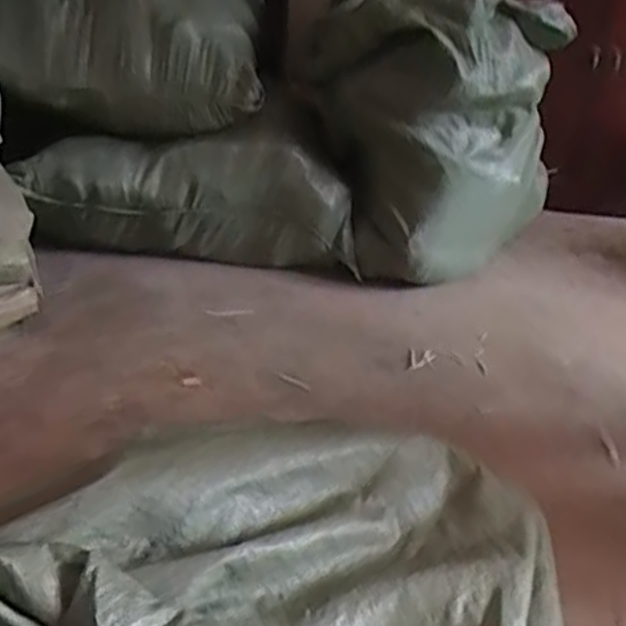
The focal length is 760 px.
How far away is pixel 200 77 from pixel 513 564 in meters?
1.142

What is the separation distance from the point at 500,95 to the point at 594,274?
2.042 ft

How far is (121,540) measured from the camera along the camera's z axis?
823 millimetres

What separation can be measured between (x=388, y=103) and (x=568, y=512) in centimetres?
99.3

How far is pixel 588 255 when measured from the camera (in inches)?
80.04

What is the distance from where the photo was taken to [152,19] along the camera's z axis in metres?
1.530

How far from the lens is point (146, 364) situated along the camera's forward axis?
4.752 ft

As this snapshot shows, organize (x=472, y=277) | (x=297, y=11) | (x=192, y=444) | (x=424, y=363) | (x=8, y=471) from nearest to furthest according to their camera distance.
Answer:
(x=192, y=444), (x=8, y=471), (x=424, y=363), (x=472, y=277), (x=297, y=11)

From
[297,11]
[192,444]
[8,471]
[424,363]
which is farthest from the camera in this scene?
[297,11]

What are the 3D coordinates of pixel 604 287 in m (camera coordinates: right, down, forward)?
(0.726, -0.063, 1.896)

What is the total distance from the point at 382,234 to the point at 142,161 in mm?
553

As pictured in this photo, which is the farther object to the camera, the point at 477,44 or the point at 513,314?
the point at 513,314

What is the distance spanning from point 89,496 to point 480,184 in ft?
3.705

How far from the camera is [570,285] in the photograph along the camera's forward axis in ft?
6.211

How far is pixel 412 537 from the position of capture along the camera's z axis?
0.945 metres

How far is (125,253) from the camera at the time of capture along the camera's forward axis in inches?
71.07

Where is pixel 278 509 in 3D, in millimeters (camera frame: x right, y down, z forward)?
(-41, 233, 912)

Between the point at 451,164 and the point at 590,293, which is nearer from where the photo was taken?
the point at 451,164

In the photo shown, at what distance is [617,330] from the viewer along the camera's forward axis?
5.637 ft

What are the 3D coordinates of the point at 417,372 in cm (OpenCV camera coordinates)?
(20.4, 11.6, 148.2)

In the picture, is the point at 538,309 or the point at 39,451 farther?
the point at 538,309

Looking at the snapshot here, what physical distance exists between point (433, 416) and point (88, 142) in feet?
3.161

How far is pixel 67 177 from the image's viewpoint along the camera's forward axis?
62.94 inches
